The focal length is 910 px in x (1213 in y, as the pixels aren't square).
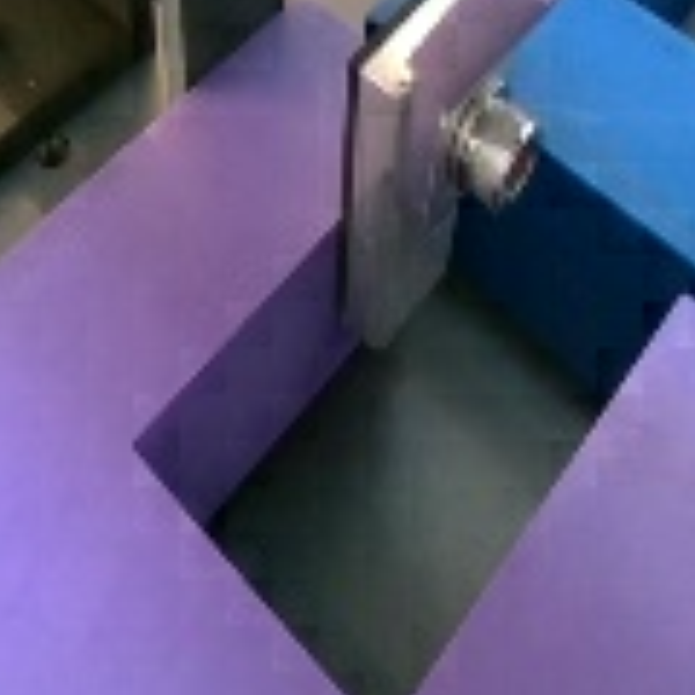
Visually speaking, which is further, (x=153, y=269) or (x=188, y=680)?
(x=153, y=269)

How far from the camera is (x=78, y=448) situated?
11.7 cm

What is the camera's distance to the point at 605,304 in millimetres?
151

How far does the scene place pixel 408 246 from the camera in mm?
141

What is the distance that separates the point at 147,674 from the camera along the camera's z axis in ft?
0.339

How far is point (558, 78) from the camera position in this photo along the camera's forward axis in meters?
0.154

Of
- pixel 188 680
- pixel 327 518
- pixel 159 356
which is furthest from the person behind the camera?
pixel 327 518

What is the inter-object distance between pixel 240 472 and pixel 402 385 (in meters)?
0.031

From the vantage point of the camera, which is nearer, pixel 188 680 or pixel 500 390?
pixel 188 680

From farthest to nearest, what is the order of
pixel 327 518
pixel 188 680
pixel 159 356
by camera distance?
pixel 327 518, pixel 159 356, pixel 188 680

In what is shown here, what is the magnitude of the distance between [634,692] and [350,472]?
0.185 feet

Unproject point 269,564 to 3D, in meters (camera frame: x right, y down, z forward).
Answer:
(-0.012, 0.026, 0.141)

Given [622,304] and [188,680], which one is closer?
[188,680]

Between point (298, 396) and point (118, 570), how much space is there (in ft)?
0.143

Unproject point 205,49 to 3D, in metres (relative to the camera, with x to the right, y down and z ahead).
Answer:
(-0.024, -0.038, 0.153)

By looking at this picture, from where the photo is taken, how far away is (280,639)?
0.351 feet

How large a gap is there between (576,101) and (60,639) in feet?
0.335

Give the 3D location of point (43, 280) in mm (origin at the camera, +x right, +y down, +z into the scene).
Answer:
(-45, -7, 130)

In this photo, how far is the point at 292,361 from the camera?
14.9cm

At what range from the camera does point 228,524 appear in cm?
14.4

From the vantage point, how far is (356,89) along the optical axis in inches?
4.84

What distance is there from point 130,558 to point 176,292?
0.033m

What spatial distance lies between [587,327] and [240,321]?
2.41 inches
